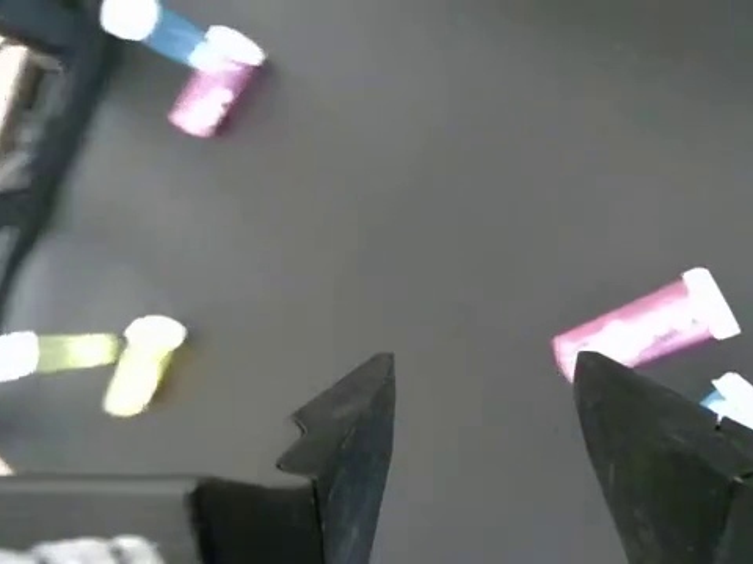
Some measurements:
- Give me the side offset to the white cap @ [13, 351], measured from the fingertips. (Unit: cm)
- Left 26 cm
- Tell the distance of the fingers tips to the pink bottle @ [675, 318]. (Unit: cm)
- About 11 cm
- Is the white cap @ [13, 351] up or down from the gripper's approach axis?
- Down
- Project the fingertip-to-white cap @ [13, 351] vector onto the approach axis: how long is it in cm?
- About 17 cm
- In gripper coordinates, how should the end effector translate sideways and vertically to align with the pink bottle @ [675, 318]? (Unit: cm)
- Right 8 cm, down 2 cm
